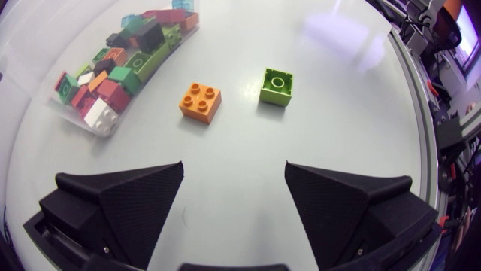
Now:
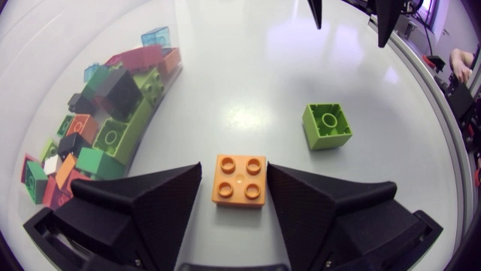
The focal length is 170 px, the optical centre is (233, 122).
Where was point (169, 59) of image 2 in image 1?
[189, 20]
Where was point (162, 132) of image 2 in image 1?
[171, 66]
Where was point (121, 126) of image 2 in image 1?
[146, 56]
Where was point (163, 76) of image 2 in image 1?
[182, 31]
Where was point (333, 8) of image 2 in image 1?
[360, 12]
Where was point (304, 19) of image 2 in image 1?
[320, 12]
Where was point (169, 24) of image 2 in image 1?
out of view
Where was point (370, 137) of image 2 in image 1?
[320, 113]
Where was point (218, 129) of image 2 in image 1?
[206, 71]
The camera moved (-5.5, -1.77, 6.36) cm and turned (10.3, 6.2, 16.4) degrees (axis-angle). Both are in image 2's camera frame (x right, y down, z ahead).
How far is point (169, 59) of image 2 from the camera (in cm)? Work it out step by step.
Match in image 1: (189, 20)
Lens distortion: too large to triangulate
Depth by eye ≈ 16.4 cm
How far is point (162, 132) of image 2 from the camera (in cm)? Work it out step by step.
Match in image 1: (171, 66)
Lens distortion: too large to triangulate
Depth by eye ≈ 14.5 cm
